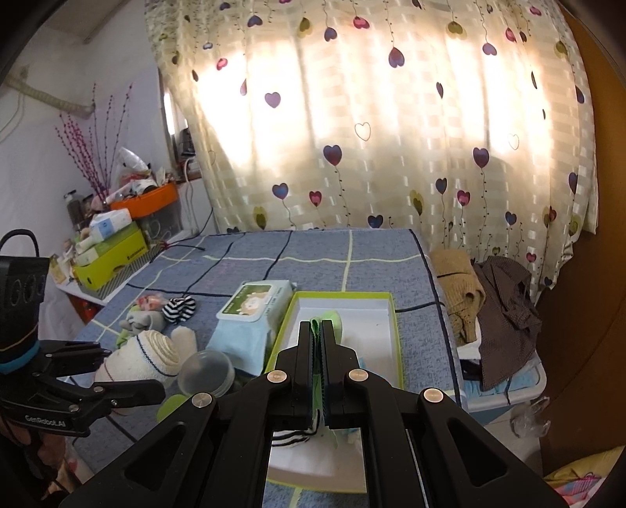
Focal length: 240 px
Relative to the camera, the pale curtain near (391, 137) sits at a depth of 564 mm.
The camera is separated from the spot at (398, 317) by 356 mm.
From the lens, the spot at (183, 340) is about 328 mm away.
